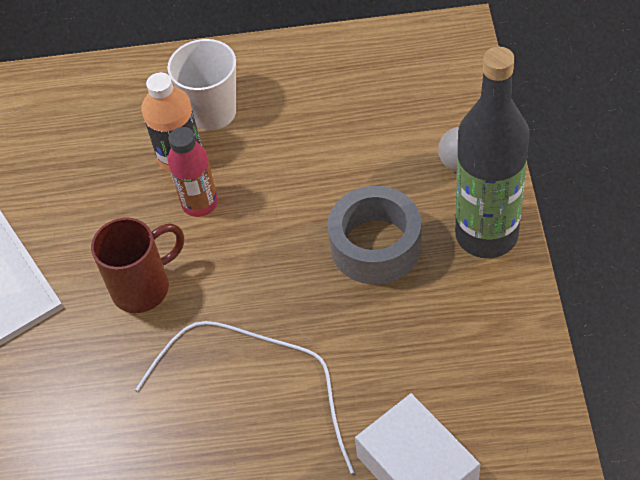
The depth of pixel column 0, row 383 is 131 cm.
The distance from the camera to pixel column 454, row 318 is 131 cm.
Measured point to point, pixel column 0, row 383 and the bottle at pixel column 166, row 114 are 37 cm apart.
The estimated distance from pixel column 454, row 318 to pixel column 115, row 296 is 39 cm.
Between the bottle at pixel column 166, row 114 and pixel column 230, row 41, the greater distance from the camera belongs to pixel column 230, row 41.
Measured from the camera, pixel column 493, row 186 is 124 cm away.
